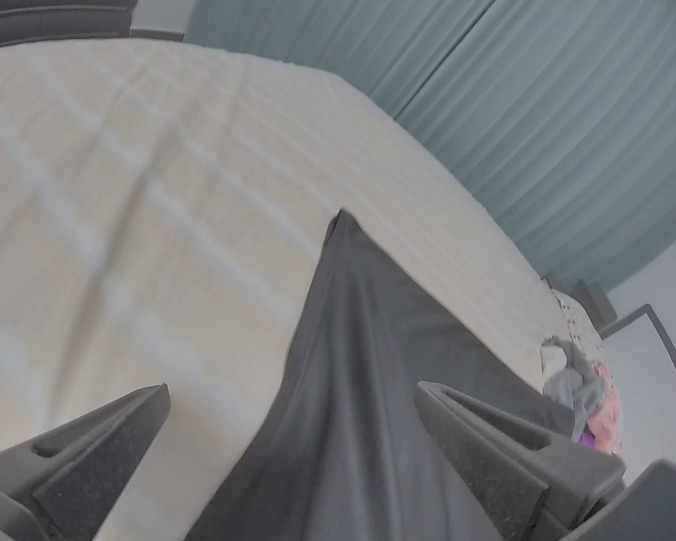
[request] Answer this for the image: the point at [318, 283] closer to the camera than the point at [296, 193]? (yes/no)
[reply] yes
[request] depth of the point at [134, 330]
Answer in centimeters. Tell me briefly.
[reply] It's roughly 12.0 cm from the lens.
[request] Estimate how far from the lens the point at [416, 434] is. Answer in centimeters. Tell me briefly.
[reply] 19.6 cm or so.
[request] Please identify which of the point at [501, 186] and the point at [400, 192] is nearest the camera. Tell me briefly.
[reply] That would be the point at [400, 192].
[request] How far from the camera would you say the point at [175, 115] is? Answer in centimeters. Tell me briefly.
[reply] I'd say 23.5 cm.
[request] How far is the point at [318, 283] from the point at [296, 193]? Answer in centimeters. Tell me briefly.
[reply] The distance is about 11.7 cm.
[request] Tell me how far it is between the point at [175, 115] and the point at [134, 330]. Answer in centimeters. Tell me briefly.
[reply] About 24.7 cm apart.
